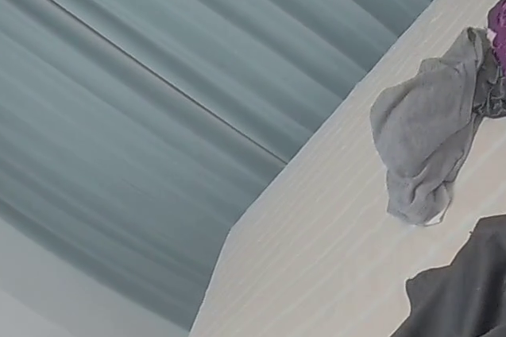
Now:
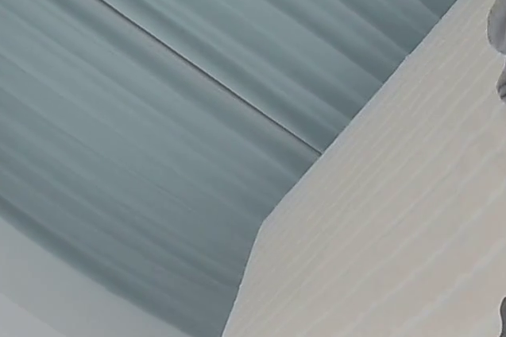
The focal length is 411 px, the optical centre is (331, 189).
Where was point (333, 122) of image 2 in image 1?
[295, 133]
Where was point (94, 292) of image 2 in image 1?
[83, 283]
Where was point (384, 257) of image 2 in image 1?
[290, 303]
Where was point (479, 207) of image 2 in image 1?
[349, 283]
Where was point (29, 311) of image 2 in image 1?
[23, 302]
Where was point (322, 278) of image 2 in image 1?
[254, 307]
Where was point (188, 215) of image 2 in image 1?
[167, 215]
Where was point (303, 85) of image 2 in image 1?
[268, 100]
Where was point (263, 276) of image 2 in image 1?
[221, 288]
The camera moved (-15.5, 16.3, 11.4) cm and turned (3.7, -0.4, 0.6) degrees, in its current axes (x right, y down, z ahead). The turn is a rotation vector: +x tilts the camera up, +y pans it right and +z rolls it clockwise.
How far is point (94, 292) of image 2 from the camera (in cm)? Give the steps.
In image 1: (83, 283)
Lens distortion: too large to triangulate
Estimated depth ≈ 236.6 cm
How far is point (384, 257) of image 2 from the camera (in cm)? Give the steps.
In image 1: (290, 303)
Lens distortion: small
Without the rotation = (290, 303) rotated by (-3.7, 0.4, -0.6) degrees = (293, 332)
Shift in x = 293 − 384 = -91 px
Pixels from centre = 293 − 331 = -38 px
Depth = (focal length × move right − pixels from centre × move ahead) / shift = (411 × (-15.5) − (-38) × 11.4) / (-91) = (-6370.5 − (-433.2)) / (-91) = -5937.3 / (-91) = 65.2 cm
